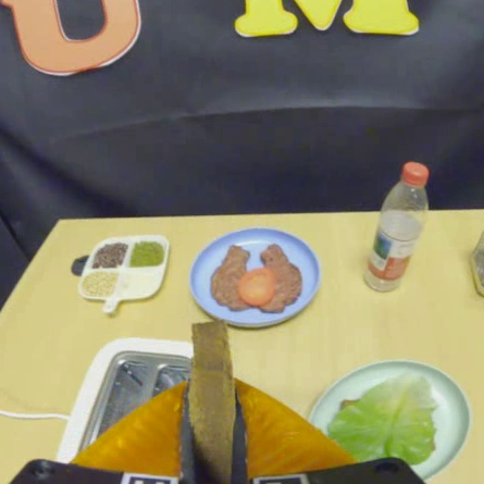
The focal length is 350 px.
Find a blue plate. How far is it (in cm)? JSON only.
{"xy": [206, 267], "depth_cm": 58.0}
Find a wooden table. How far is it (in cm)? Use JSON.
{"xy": [468, 322], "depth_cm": 40.8}
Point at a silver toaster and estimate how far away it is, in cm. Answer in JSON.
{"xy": [131, 386], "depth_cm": 29.9}
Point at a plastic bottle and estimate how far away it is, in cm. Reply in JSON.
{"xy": [396, 231], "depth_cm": 41.6}
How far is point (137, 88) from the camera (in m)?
0.653
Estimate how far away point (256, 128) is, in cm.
69.6
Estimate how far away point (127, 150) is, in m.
0.753
